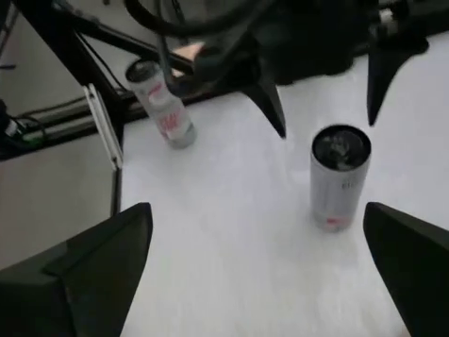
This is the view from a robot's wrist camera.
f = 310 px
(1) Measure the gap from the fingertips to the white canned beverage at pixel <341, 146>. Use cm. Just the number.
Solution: 20.8
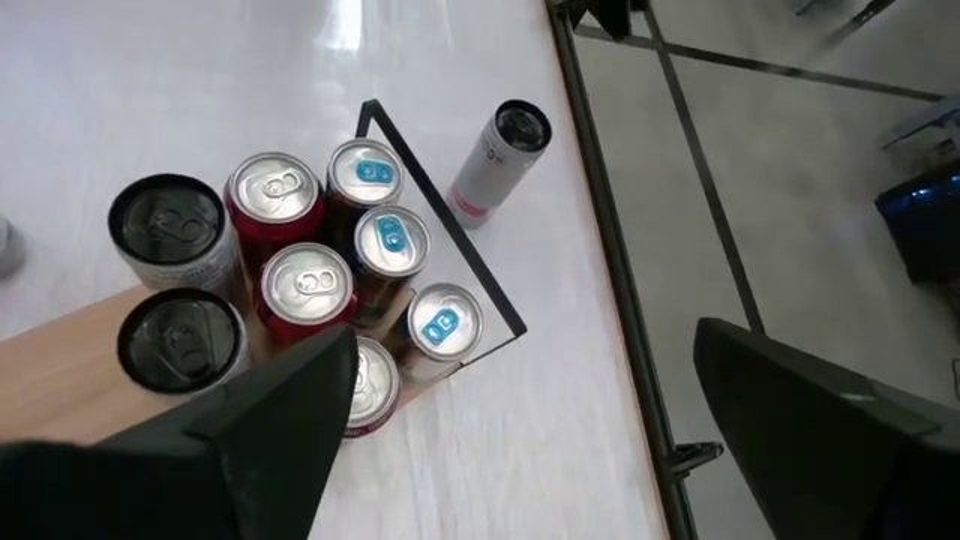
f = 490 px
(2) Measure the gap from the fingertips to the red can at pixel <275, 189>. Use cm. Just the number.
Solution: 26.4
